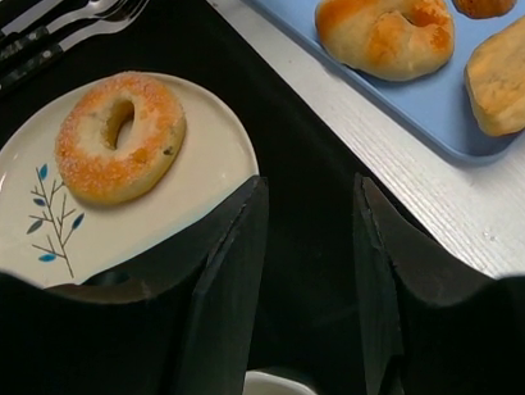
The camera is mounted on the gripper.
What's the actual width across the doughnut at (x=104, y=171)?
a: 1.5 inches
b: 2.4 inches
c: 3.8 inches
d: 6.0 inches
c
what is distance between the plate at (x=32, y=231) and the doughnut at (x=104, y=171)
a: 9.1 inches
b: 3.1 inches
c: 6.3 inches
d: 4.4 inches
b
